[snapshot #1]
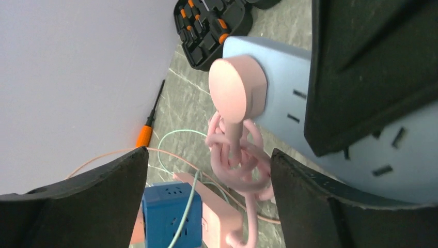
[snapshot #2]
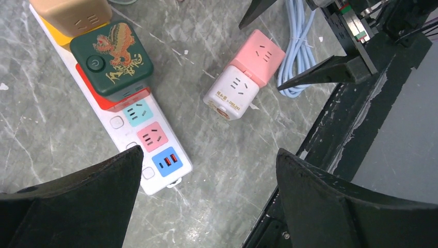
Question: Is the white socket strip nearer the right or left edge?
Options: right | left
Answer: left

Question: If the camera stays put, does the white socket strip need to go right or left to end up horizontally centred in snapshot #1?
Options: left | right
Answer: left

